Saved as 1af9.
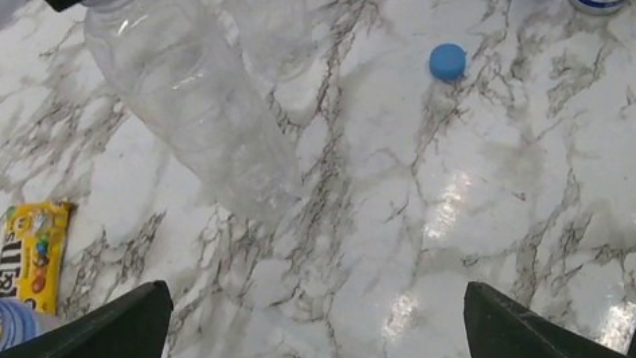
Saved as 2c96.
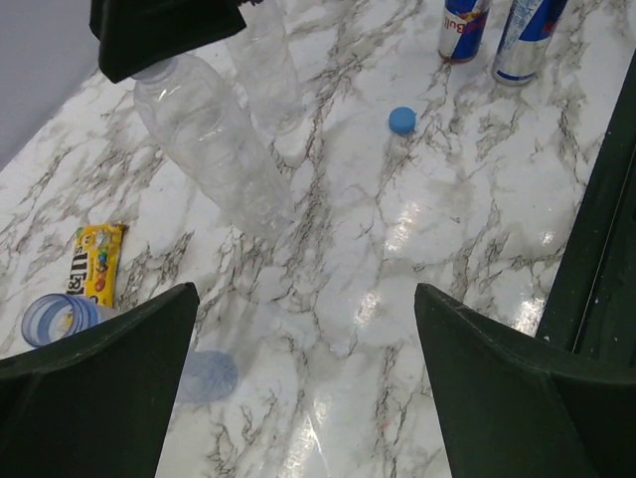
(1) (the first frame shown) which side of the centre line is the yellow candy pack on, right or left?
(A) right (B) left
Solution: B
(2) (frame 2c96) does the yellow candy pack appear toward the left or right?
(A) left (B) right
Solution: A
